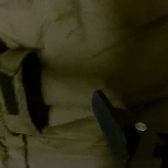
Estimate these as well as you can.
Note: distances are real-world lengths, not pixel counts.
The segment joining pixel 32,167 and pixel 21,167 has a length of 2.2 cm.
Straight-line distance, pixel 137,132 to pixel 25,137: 21.1 cm.
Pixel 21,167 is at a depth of 24.0 cm.
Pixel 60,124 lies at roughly 22.6 cm from the camera.
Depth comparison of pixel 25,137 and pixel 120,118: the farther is pixel 25,137.
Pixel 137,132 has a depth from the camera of 8.5 cm.
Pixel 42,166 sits 23.3 cm from the camera.
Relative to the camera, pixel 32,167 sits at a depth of 23.6 cm.
